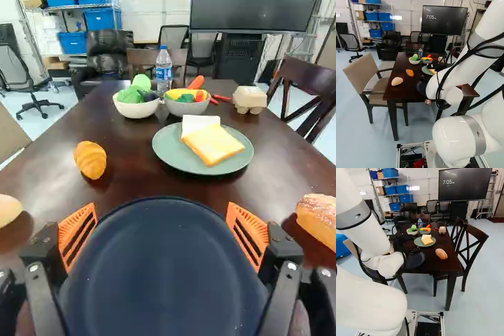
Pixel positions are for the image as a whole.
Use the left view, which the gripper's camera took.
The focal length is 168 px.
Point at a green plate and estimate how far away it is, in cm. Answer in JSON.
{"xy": [169, 150], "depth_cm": 43.3}
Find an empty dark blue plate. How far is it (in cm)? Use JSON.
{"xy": [161, 273], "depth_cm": 22.1}
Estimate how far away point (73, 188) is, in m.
0.342
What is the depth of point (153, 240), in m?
0.255
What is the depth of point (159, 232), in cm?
26.4
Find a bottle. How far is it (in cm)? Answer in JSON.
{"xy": [163, 69], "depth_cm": 63.1}
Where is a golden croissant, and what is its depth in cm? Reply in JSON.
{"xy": [91, 160], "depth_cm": 35.8}
